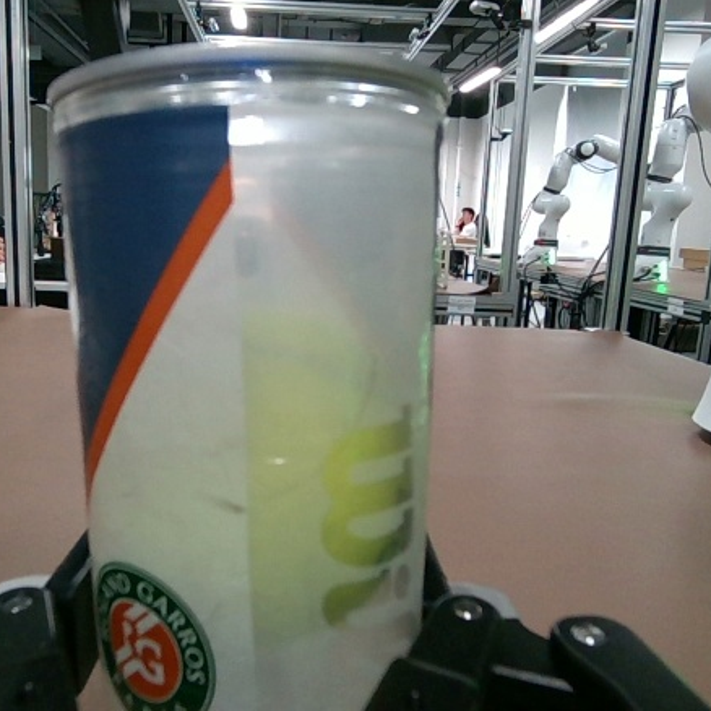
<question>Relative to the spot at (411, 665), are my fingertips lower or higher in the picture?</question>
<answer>The fingertips are higher in the picture.</answer>
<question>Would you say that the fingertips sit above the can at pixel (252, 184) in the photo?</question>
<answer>No.</answer>
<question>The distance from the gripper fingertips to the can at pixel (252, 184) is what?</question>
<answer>The gap is 11.3 centimeters.</answer>
